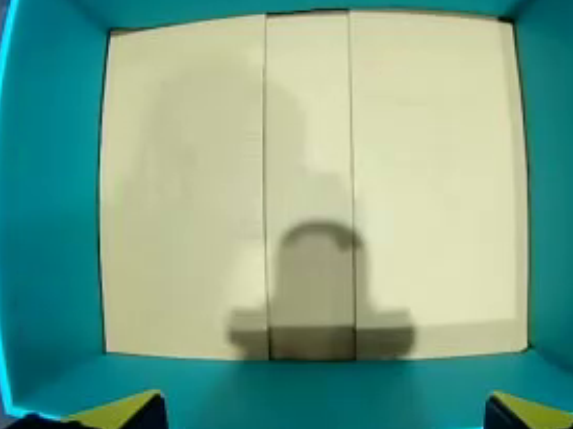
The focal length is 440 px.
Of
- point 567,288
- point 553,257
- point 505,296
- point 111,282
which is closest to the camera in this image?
point 567,288

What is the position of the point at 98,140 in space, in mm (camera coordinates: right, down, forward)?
(-162, -64, 352)

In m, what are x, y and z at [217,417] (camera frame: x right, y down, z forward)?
(-0.040, 0.110, 0.223)

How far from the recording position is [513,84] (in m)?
0.321

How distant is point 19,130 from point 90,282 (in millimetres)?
141

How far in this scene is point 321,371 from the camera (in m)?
0.297

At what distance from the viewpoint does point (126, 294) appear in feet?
1.131

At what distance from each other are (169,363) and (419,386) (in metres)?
0.186

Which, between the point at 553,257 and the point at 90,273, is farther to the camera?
the point at 90,273

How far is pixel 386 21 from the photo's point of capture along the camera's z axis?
0.332 metres

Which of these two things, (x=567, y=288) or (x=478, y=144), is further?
(x=478, y=144)

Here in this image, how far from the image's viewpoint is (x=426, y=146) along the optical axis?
12.86 inches

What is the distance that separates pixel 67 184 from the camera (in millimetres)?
306

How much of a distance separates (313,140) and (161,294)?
170 millimetres

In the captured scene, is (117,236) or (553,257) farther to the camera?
(117,236)

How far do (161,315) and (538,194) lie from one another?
0.313 m

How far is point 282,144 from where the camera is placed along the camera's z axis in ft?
1.105

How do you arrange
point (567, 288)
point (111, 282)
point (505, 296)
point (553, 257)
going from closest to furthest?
point (567, 288)
point (553, 257)
point (505, 296)
point (111, 282)

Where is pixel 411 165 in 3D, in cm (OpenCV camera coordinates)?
(9.5, -3.8, 32.7)

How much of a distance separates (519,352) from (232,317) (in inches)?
9.13

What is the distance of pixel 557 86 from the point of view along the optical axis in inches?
10.22

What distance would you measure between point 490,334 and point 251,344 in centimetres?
19.0

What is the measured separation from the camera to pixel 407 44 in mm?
330
